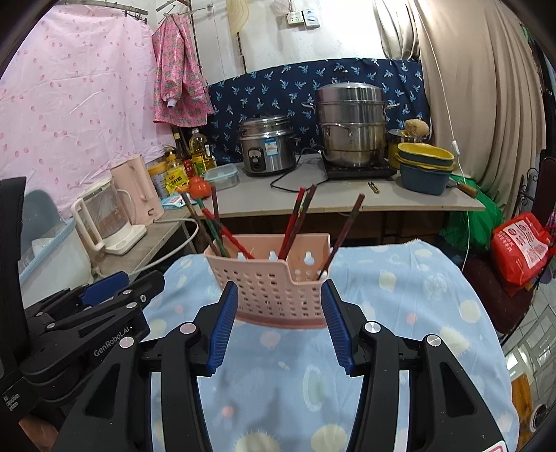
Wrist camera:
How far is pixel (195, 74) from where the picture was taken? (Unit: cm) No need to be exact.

Depth: 83 cm.

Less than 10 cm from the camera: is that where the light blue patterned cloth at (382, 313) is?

no

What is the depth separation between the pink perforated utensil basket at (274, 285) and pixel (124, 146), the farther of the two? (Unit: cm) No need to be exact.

by 45 cm

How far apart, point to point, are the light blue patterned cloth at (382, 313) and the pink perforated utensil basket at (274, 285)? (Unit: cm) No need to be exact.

Roughly 20 cm.

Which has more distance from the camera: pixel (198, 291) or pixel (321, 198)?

Pixel (321, 198) is further away.

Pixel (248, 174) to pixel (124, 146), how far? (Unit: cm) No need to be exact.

roughly 64 cm

